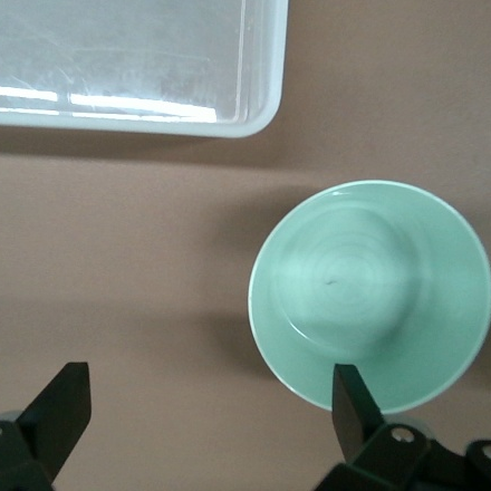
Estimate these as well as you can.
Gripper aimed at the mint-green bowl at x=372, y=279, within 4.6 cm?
No.

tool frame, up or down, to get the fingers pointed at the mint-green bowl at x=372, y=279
Up.

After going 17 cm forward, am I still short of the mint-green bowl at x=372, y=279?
No.

